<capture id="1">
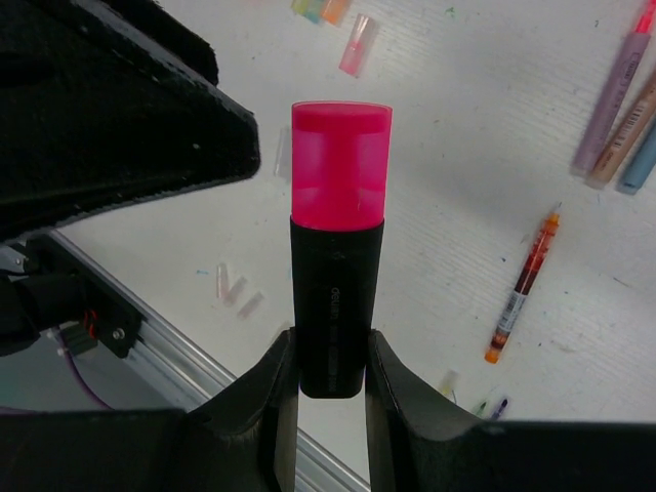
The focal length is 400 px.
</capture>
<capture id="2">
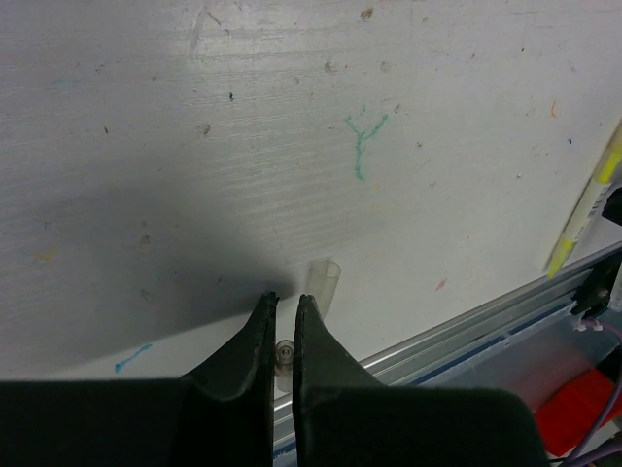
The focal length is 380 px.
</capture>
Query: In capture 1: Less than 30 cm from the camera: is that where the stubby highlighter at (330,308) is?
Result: yes
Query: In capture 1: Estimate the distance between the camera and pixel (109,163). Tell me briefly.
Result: Roughly 6.7 cm.
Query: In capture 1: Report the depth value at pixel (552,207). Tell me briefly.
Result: Roughly 26.2 cm from the viewpoint.
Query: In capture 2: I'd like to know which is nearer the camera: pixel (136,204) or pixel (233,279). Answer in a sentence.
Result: It looks like pixel (136,204) is nearer.
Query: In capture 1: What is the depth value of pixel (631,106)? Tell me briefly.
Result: Maybe 23.1 cm.
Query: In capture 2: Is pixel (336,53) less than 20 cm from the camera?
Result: yes
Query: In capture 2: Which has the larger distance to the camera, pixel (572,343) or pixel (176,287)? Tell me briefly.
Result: Farther: pixel (572,343)
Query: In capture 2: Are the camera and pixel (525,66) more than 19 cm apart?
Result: no
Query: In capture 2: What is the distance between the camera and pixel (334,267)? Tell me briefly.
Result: Roughly 15.6 cm.
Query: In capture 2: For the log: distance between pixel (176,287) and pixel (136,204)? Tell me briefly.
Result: Looks like 3.5 cm.
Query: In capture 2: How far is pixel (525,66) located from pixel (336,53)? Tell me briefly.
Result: roughly 8.0 cm
